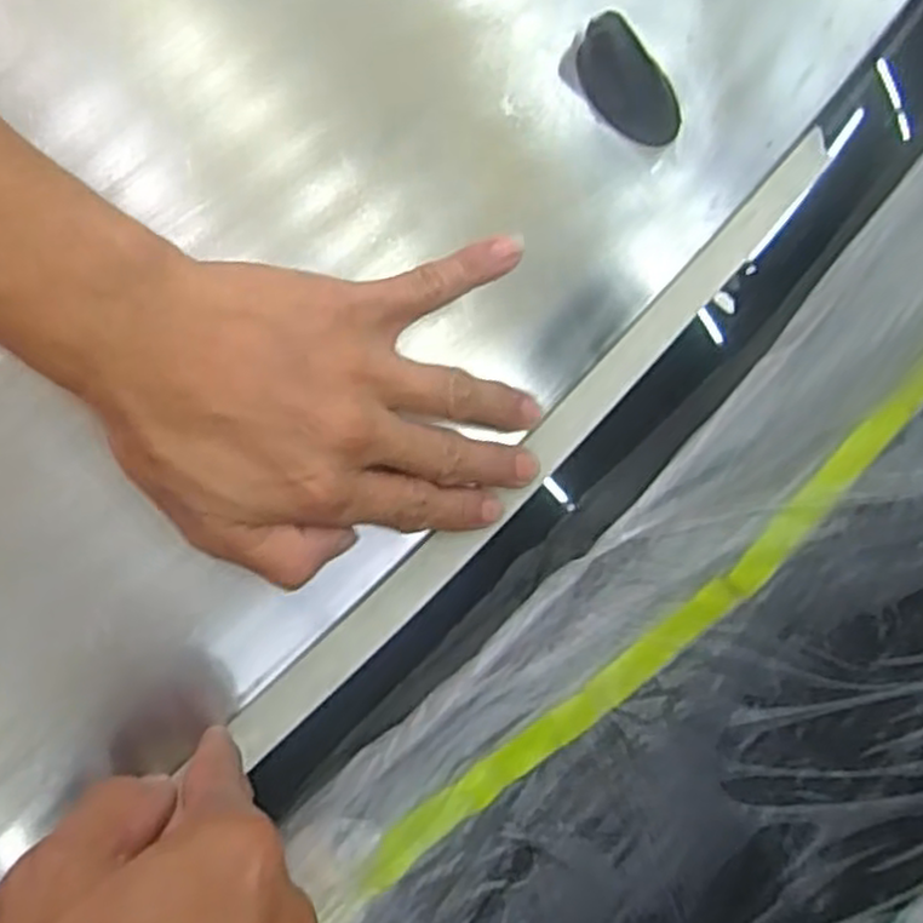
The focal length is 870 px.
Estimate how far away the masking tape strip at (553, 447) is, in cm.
37.9
